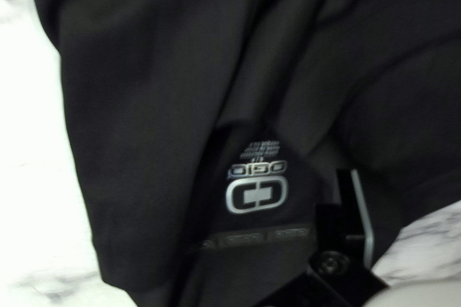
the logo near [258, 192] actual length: 3.8 centimeters
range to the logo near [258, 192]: 26.2 centimeters
